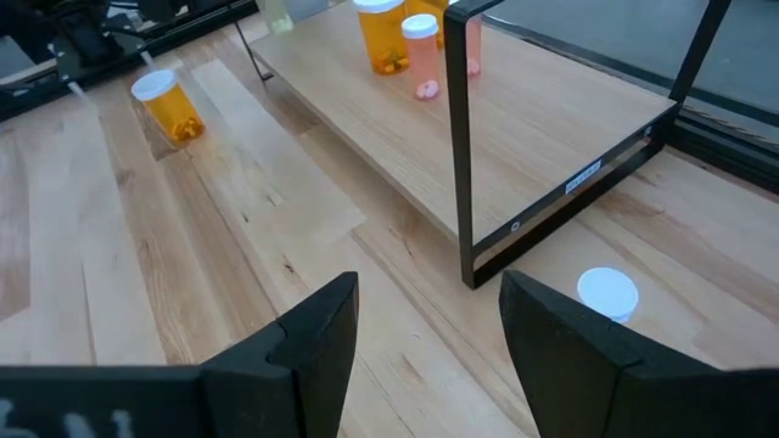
Input: How far should I advance the hand so its fingertips are level with the slim pink bottle at 420,24? Answer in m. Number only.
Output: 0.232
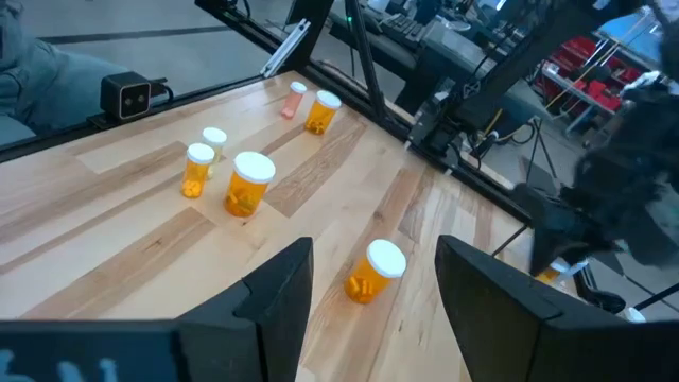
Input: How far should I advance the hand so its fingertips are level with the cap at 198,153? Answer in m. Number only.
Output: 0.249
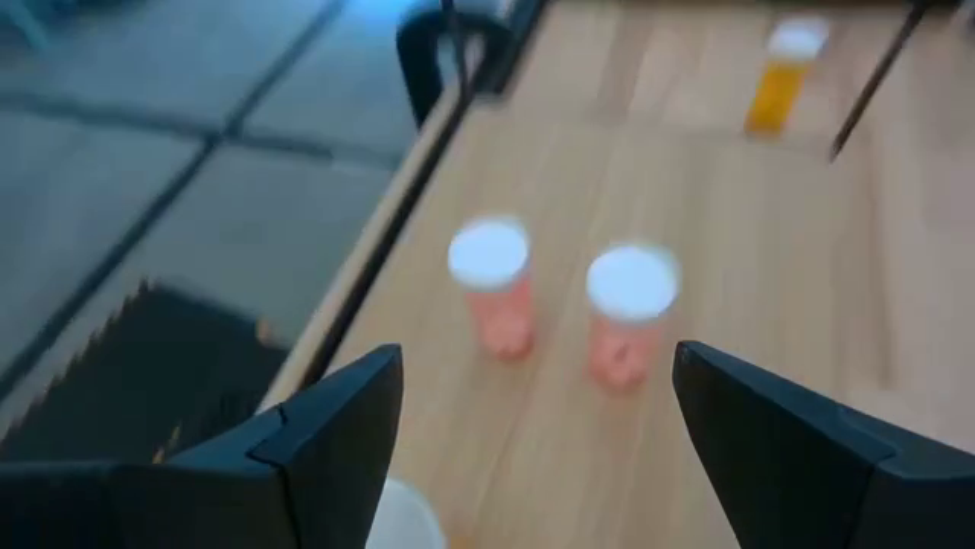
Input: How far should I advance the hand so its fingertips are level with the white cap at 634,273? Answer in m. Number only.
Output: 0.044
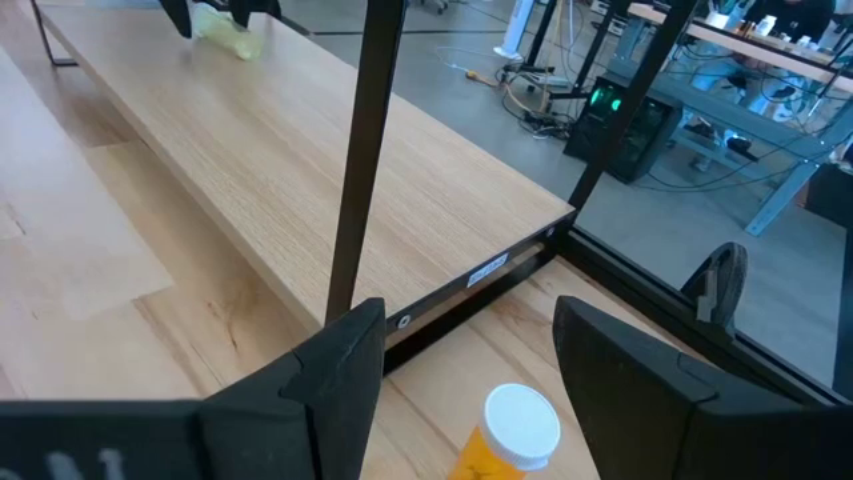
Input: How far should I advance the hand so its fingertips are level with the yellow medicine bottle at 513,439? Answer in m. Number only.
Output: 0.014
